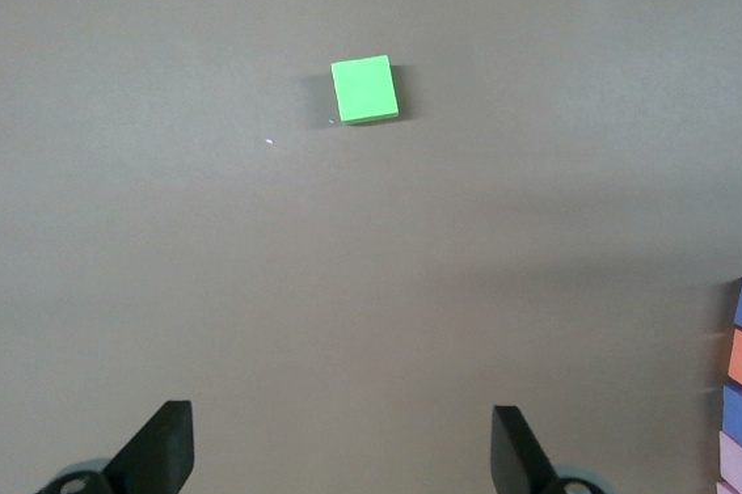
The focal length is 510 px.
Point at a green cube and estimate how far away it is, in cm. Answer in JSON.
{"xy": [363, 81], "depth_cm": 52.2}
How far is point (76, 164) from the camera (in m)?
0.602
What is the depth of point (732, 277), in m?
0.610
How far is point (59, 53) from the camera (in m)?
0.580
